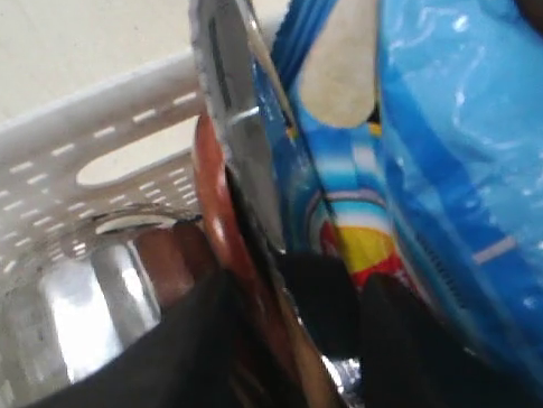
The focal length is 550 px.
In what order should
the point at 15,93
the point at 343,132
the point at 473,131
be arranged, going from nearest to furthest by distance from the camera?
the point at 473,131, the point at 343,132, the point at 15,93

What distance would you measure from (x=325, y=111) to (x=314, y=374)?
5.3 cm

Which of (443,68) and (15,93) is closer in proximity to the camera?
(443,68)

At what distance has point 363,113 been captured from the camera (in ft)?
0.33

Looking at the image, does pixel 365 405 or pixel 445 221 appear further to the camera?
pixel 365 405

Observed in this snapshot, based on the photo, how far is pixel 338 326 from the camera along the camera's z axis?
11.9 cm

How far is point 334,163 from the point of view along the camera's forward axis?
0.11m

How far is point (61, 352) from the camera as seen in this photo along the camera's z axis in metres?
0.13

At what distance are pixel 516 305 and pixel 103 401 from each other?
59mm

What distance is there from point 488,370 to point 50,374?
0.10 metres

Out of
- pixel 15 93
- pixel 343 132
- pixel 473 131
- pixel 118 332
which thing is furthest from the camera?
pixel 15 93

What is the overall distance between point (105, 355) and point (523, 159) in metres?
0.10

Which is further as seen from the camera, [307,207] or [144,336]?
[307,207]

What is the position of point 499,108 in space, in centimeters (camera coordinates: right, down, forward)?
(3.4, -1.4, 8.2)

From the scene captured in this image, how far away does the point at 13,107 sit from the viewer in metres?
0.20

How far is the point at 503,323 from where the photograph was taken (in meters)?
0.09

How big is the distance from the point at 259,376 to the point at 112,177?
0.10 metres

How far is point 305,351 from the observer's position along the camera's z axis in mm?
115

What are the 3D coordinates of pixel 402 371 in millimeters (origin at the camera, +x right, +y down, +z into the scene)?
(20, 25, 86)

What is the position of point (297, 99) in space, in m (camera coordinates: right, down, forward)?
(0.005, -0.021, 0.111)

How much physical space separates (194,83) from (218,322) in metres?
0.06

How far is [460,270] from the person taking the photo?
0.09m

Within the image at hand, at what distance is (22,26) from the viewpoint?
0.21 meters
